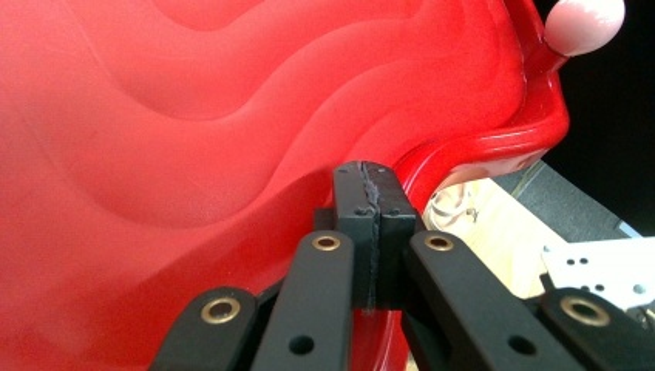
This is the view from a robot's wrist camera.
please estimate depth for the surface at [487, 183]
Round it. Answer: Roughly 22 inches.
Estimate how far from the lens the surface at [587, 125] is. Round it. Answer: Roughly 45 inches.
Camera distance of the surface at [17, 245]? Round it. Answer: Roughly 3 inches.
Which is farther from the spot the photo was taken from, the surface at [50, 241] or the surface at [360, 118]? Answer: The surface at [360, 118].
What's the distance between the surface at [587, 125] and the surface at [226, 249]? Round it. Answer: Roughly 56 inches.
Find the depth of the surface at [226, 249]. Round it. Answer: Roughly 4 inches.
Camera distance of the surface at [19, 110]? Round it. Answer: Roughly 3 inches.
